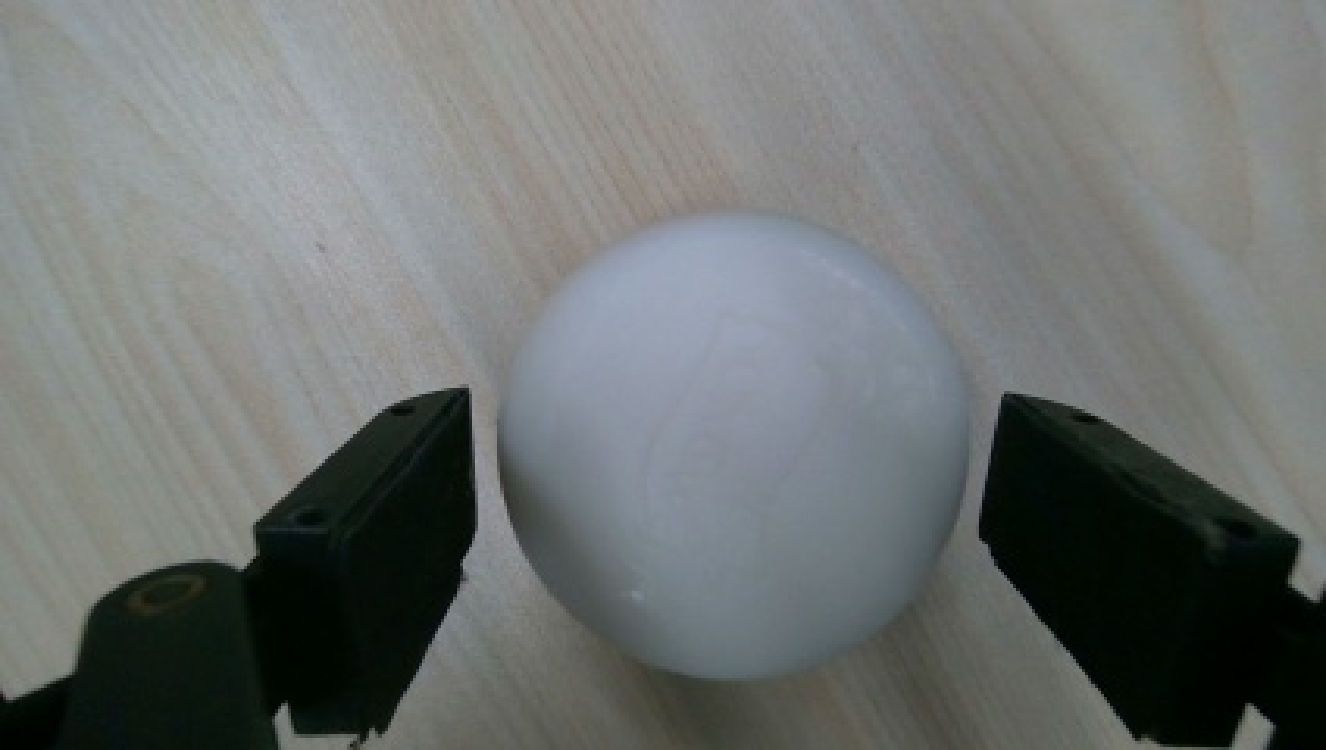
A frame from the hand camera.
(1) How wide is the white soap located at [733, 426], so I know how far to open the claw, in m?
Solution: roughly 0.063 m
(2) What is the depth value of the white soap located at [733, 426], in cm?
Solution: I'd estimate 8.8 cm.
